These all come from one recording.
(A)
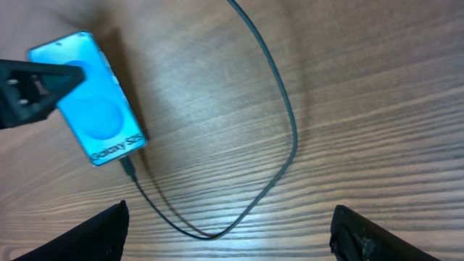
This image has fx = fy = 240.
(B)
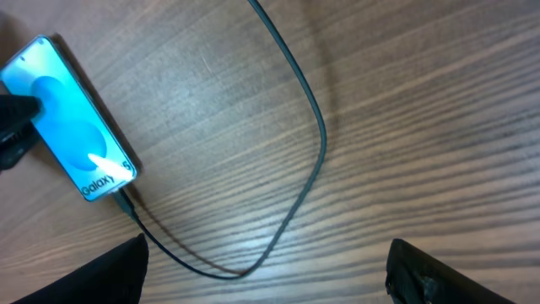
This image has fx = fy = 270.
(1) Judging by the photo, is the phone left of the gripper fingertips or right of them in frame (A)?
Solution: left
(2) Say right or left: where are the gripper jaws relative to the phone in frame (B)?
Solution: right
